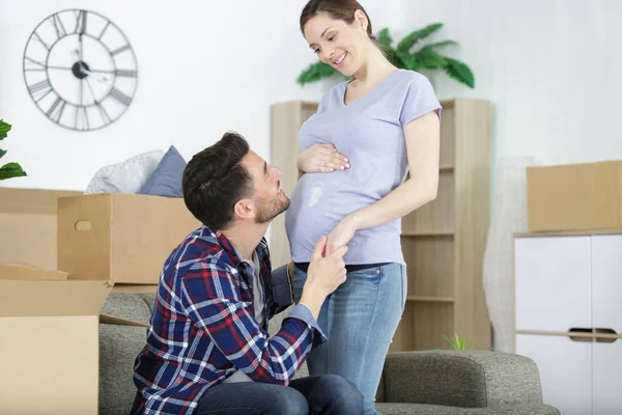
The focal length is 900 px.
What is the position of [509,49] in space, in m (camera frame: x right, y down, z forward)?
(1.17, -0.93, 5.31)

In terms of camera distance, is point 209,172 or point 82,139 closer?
point 209,172

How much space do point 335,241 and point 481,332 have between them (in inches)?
144

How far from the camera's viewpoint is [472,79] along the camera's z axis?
211 inches

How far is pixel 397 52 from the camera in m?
5.43

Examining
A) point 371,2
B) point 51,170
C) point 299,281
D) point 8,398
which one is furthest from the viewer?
point 371,2

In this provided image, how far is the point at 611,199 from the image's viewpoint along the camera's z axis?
4145mm

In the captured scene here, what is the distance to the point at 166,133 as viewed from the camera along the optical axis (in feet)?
17.0

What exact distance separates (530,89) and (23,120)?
2824 millimetres

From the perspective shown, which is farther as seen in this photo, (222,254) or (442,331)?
(442,331)

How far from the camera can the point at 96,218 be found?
2732mm

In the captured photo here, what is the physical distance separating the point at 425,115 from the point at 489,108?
3.69 meters

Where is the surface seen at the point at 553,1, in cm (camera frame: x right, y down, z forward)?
(138, -117, 511)

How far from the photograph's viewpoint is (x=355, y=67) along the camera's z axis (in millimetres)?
1822

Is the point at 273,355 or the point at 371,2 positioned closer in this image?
the point at 273,355

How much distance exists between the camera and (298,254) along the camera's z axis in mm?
1773

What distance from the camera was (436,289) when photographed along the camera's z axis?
5375mm

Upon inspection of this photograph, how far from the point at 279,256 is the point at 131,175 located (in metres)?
2.34

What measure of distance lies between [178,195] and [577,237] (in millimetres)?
2170

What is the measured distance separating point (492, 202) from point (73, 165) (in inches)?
94.4

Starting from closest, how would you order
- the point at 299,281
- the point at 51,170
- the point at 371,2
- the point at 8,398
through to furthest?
the point at 8,398 < the point at 299,281 < the point at 51,170 < the point at 371,2

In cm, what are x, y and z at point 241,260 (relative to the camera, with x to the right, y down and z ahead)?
(-14, 10, 174)

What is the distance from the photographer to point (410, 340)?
18.3ft
